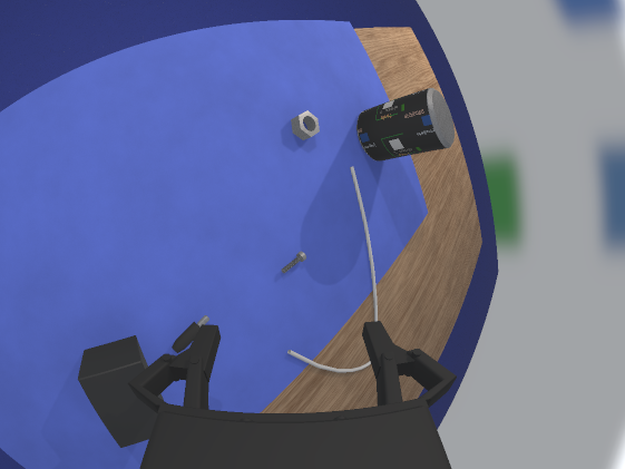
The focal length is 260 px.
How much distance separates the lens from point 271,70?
0.237 metres

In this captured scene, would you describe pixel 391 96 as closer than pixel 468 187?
Yes

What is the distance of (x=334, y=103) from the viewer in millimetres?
298

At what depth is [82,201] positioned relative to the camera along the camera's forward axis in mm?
134

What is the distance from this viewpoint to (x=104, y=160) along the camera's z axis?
0.471 feet

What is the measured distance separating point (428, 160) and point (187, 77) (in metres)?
0.440

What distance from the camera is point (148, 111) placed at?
163 millimetres

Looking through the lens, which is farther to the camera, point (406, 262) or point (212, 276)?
point (406, 262)

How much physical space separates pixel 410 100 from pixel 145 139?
26.8cm

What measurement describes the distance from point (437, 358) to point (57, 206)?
27.83 inches

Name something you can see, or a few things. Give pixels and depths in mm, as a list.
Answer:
- plug (188, 334): 179 mm
- bolt (294, 261): 250 mm
- can (406, 126): 268 mm
- box (114, 391): 108 mm
- nut (309, 123): 264 mm

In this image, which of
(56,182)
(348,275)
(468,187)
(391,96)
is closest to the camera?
(56,182)

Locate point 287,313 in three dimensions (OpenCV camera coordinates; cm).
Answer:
(-2.4, 7.8, 25.3)

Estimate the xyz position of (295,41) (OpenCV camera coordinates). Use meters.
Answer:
(-0.015, -0.231, 0.258)

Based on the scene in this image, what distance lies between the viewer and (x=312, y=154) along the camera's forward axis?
273mm

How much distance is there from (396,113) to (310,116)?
10.2cm

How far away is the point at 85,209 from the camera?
136 millimetres

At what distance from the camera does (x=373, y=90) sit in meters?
0.356
